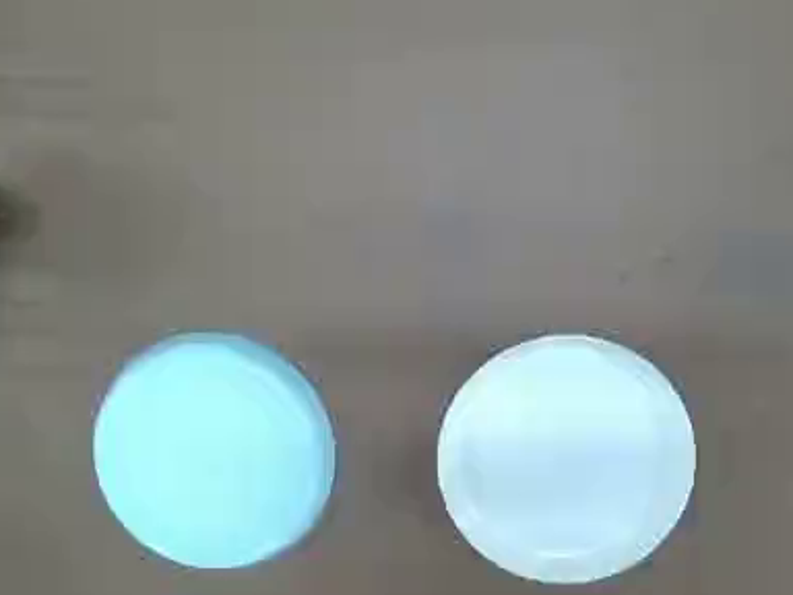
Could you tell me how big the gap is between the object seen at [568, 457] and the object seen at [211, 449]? 3.1 inches
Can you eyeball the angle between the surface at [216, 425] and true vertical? 82°
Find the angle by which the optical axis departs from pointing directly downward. 8°
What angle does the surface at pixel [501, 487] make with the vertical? 83°
